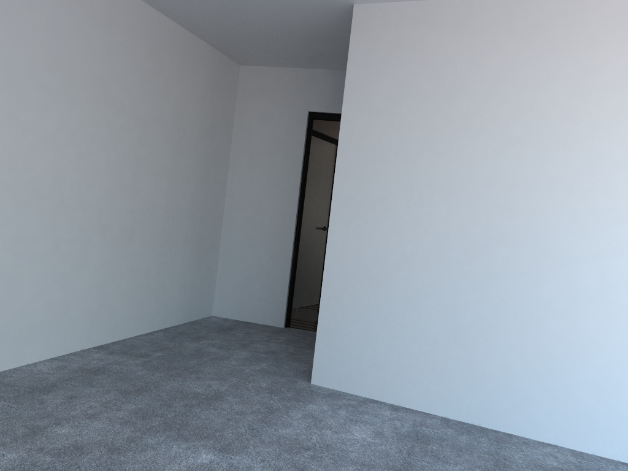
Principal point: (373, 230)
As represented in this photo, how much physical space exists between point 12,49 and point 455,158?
254 cm

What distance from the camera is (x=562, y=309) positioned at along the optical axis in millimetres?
2970

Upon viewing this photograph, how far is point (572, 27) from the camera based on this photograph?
300 cm

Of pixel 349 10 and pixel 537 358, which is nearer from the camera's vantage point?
pixel 537 358

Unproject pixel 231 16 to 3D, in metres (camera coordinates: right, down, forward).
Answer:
(-1.05, -1.59, 4.00)

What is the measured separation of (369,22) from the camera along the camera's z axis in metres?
3.47

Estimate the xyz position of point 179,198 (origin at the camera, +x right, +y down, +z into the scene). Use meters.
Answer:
(-1.65, -0.27, 4.60)

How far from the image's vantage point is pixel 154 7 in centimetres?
401

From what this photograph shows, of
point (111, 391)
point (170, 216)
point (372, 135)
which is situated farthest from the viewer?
point (170, 216)

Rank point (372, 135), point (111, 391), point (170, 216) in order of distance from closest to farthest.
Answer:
1. point (111, 391)
2. point (372, 135)
3. point (170, 216)

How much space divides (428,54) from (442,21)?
21 cm

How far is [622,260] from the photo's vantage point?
2.86 meters

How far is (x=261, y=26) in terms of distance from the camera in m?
4.15

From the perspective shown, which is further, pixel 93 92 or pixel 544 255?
pixel 93 92

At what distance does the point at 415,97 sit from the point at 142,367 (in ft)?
8.03

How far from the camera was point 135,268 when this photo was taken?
415 cm

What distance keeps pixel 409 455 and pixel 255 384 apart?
1218mm

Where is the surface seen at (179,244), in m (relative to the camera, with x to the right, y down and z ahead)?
(-1.68, 0.12, 4.68)

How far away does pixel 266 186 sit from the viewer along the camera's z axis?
5.25 m

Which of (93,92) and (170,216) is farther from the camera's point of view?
(170,216)

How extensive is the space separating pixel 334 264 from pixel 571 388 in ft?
5.19

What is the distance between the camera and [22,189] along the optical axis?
3108mm

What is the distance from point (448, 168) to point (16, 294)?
2.64m
